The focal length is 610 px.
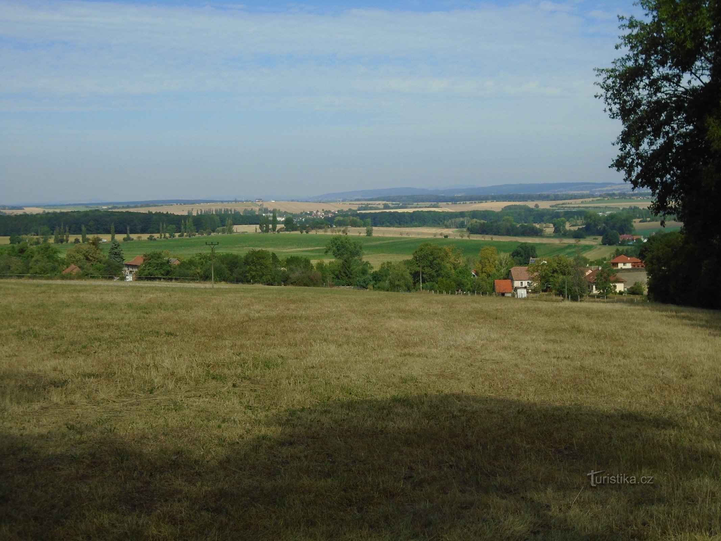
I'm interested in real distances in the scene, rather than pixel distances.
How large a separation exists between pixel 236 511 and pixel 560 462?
3.91 m

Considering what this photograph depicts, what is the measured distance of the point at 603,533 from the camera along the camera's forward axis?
5484mm

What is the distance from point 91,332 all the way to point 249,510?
14.2 m

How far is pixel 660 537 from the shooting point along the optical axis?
536 cm

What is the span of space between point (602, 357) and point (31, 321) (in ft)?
57.9

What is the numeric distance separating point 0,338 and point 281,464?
1306cm

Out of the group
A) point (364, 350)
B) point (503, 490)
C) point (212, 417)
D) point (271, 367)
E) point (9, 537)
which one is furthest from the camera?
point (364, 350)

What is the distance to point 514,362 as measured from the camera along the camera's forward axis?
47.6ft

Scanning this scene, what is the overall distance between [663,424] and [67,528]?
8.04 metres

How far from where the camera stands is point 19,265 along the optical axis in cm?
6456

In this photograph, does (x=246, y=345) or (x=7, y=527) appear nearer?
(x=7, y=527)

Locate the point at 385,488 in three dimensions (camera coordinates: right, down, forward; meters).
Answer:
(0.27, 2.34, 6.56)

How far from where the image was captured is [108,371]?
42.2ft

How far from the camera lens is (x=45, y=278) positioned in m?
48.4

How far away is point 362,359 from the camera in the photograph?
14.6m

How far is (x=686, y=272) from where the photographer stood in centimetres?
4128

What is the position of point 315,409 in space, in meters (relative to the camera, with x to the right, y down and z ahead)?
(-0.74, 2.28, 10.02)

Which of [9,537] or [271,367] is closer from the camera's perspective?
[9,537]

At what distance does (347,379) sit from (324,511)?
6451mm

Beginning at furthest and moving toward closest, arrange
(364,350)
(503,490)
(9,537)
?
1. (364,350)
2. (503,490)
3. (9,537)

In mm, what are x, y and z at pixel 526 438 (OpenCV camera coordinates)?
(2276, 2302, 8375)

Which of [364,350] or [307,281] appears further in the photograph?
[307,281]

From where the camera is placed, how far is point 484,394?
11.2m
